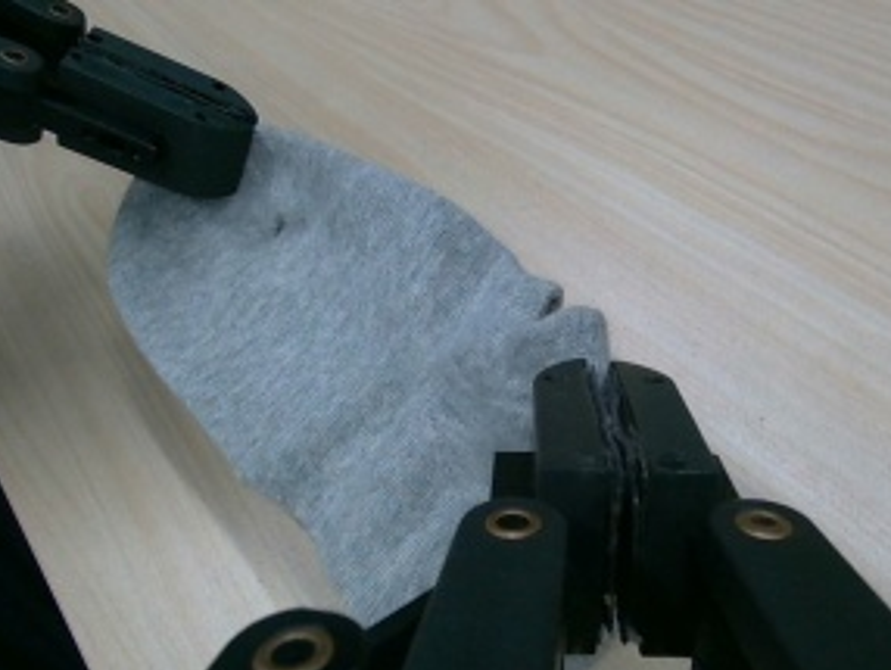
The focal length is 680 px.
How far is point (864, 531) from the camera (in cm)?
15.6
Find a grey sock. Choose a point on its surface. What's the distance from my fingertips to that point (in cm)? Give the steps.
Where the fingertips would meet: at (591, 413), depth ≈ 11.2 cm
Grey sock: at (285, 266), depth ≈ 17.9 cm
Ahead = object depth - fingertip depth = 17.9 - 11.2 = 6.7 cm
Right of the fingertips ≈ -7.6 cm
Down from the fingertips ≈ -3.5 cm
Distance = √(ahead² + right² + down²) = √(6.7² + (-7.6)² + (-3.5)²) = 10.7 cm
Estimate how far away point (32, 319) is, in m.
0.23
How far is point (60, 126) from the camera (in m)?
0.15
